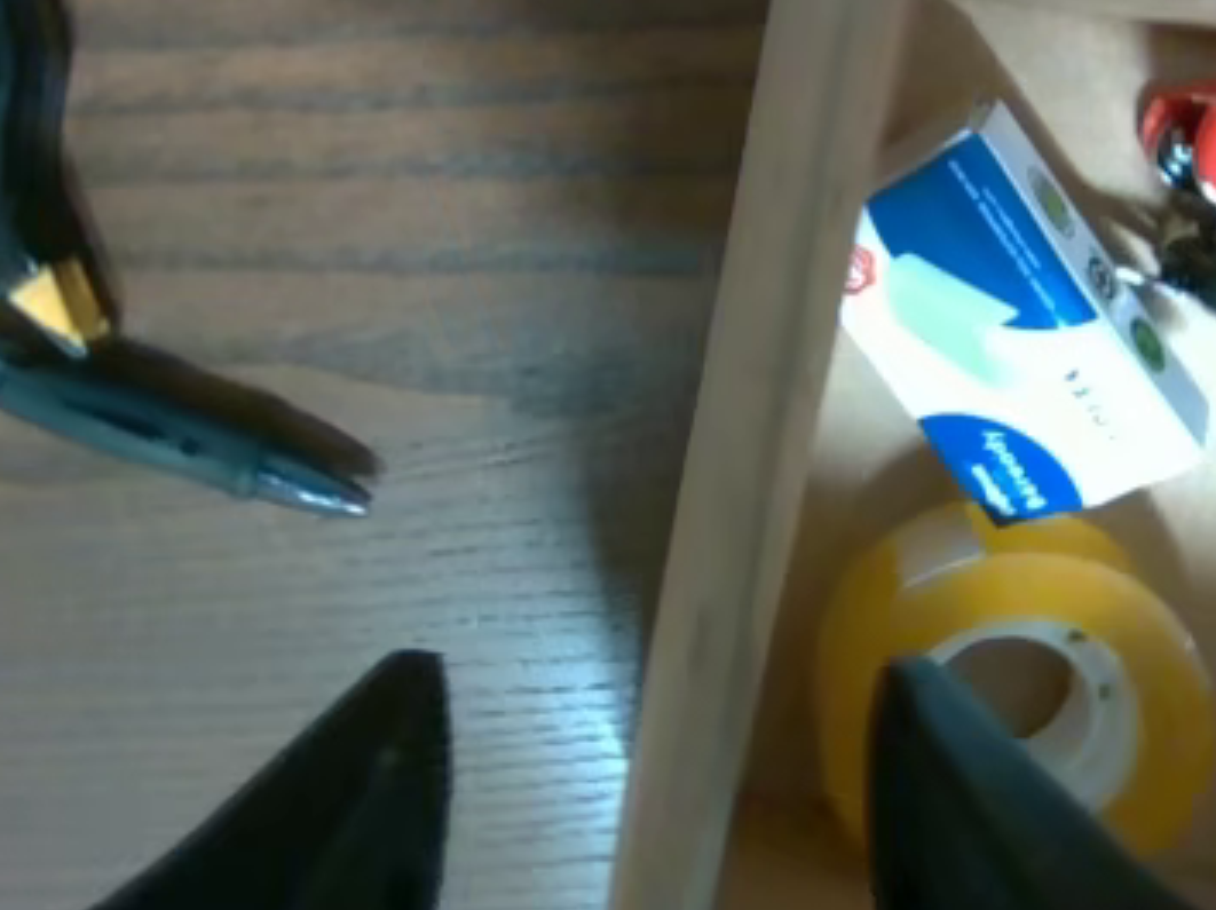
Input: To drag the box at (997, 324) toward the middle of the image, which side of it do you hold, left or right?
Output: Left
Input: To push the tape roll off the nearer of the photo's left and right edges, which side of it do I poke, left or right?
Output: Left
